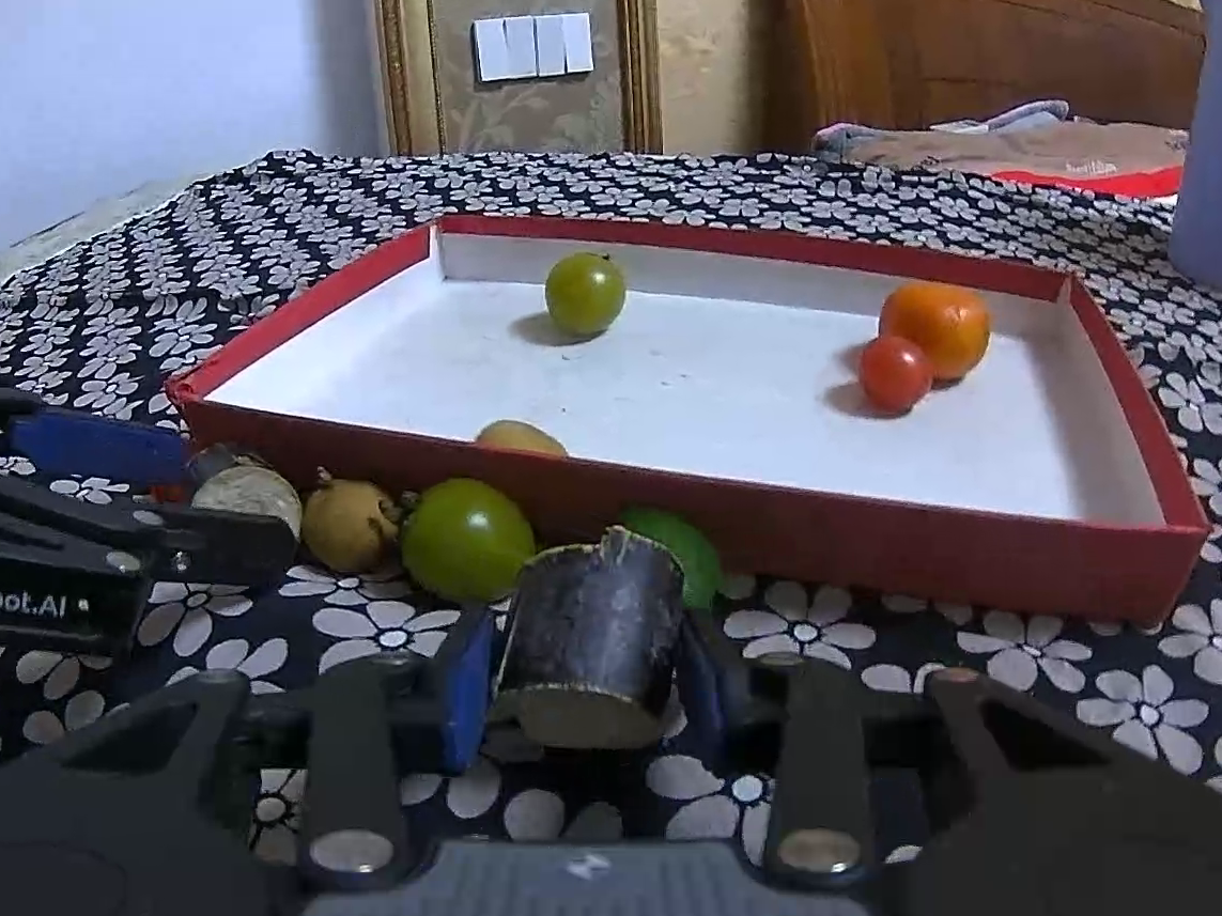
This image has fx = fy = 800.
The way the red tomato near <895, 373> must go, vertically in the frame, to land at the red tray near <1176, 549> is down.
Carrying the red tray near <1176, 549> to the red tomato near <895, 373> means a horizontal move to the left in the frame.
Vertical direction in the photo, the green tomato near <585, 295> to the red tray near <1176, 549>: down.
